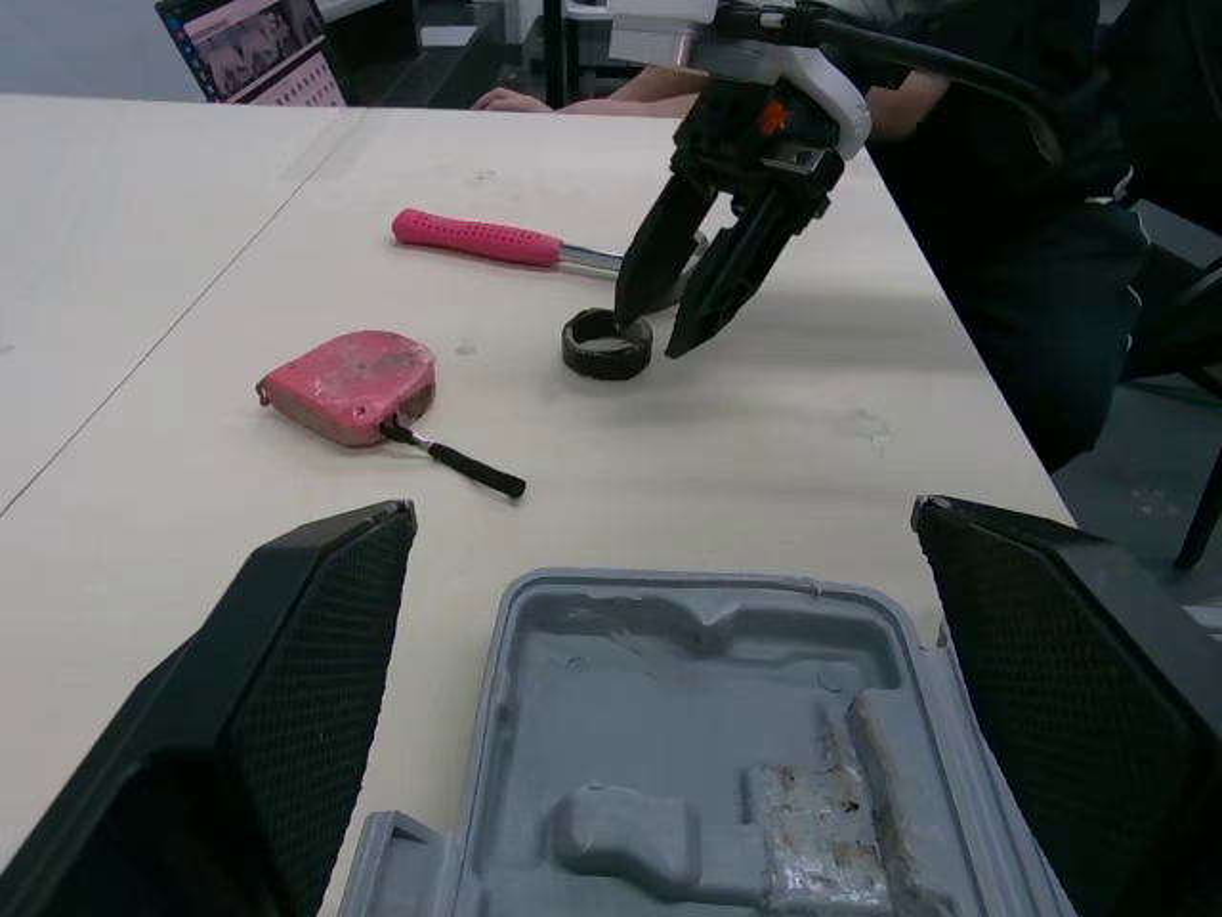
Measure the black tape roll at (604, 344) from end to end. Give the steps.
True size ≈ 4.1 cm
Endpoints: (562, 344), (652, 344)
Apparent size = 652 - 562 = 90 px
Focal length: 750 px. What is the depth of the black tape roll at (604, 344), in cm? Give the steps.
Depth = focal length * true size / apparent size = 750 * 4.1 / 90 = 34.2 cm
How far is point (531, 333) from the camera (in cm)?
38.5
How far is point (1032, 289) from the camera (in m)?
0.828
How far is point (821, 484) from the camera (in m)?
0.298
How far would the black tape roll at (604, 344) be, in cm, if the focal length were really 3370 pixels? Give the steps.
Depth = focal length * true size / apparent size = 3370 * 4.1 / 90 = 153.5 cm
